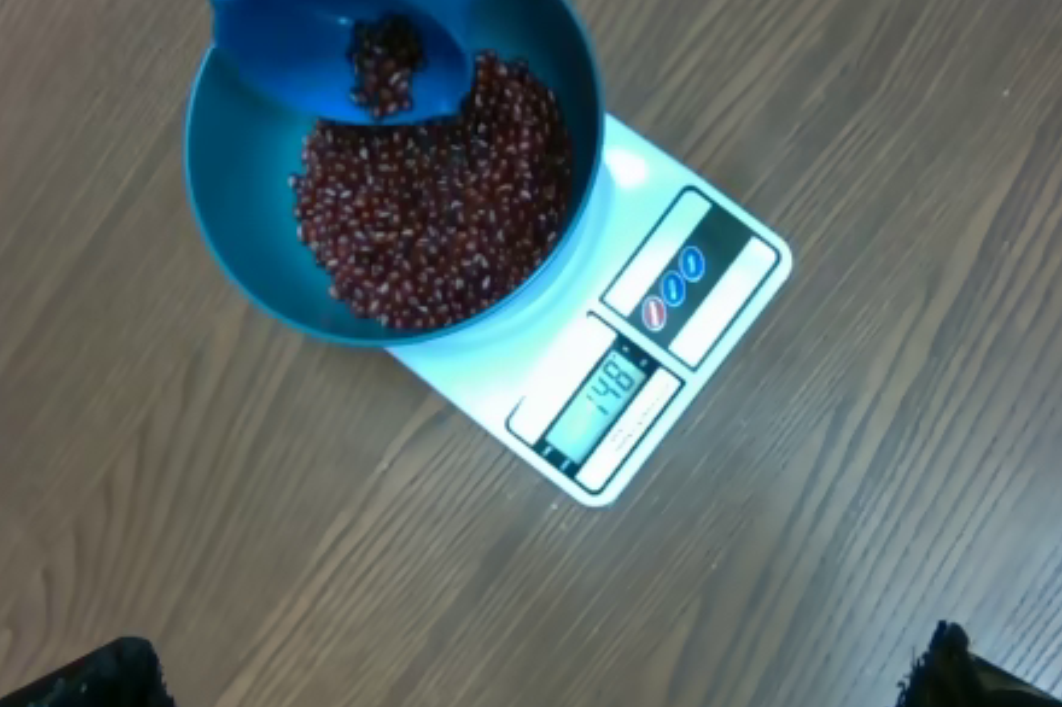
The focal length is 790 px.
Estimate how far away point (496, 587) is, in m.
0.381
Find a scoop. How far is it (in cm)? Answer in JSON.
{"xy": [288, 10], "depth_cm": 25.7}
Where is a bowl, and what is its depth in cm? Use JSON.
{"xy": [244, 131], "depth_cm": 33.3}
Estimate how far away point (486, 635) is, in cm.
38.0
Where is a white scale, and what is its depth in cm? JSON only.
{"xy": [578, 372], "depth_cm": 36.4}
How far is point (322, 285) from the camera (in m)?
0.349
